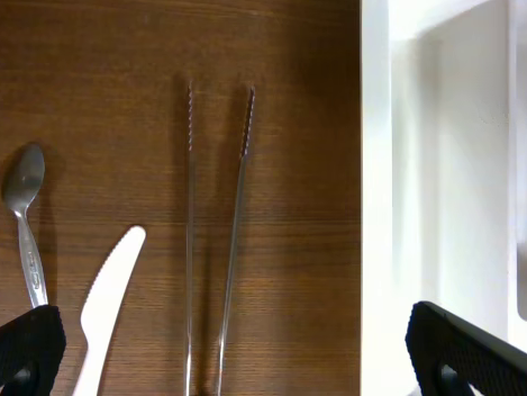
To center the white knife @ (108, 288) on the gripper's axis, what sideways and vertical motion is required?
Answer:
Move 8.4 cm left and 8.8 cm down.
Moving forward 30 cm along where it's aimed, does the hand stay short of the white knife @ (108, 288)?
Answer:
No
